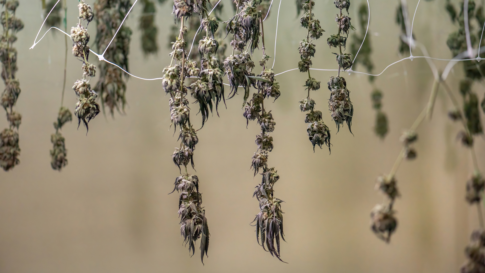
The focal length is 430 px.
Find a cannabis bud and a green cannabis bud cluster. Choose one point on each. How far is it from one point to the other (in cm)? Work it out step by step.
Cannabis bud: at (340, 102), depth ≈ 59.7 cm
Green cannabis bud cluster: at (260, 162), depth ≈ 59.6 cm
Gap across the image ≈ 14.0 cm
Depth gap = 59.7 - 59.6 = 0.1 cm
Straight-line distance = sqrt(gap across the image^2 + depth gap^2) = sqrt(14.0^2 + 0.1^2) = 14.0 cm
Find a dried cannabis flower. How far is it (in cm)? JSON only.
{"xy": [191, 212], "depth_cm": 57.6}
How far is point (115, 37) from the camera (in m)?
0.802
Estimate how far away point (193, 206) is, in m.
0.573
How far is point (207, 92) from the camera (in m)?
0.548
